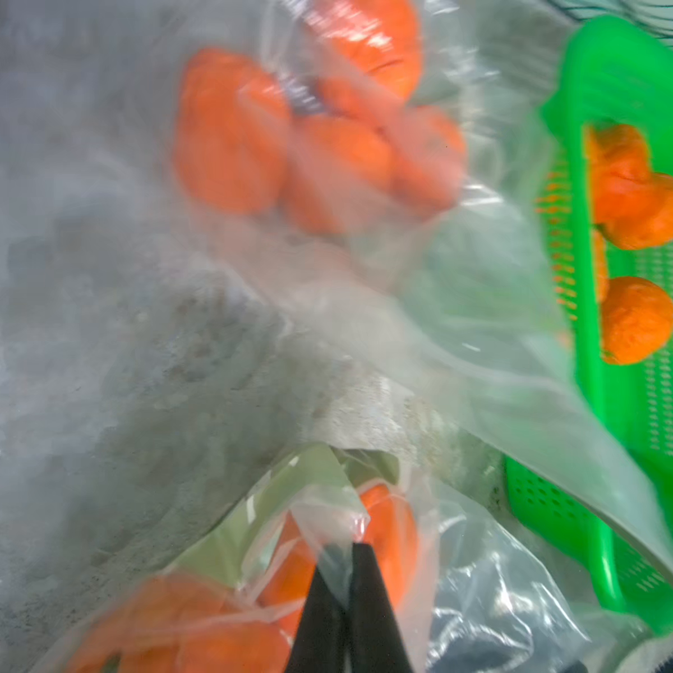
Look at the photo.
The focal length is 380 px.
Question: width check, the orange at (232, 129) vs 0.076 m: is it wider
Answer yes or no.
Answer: no

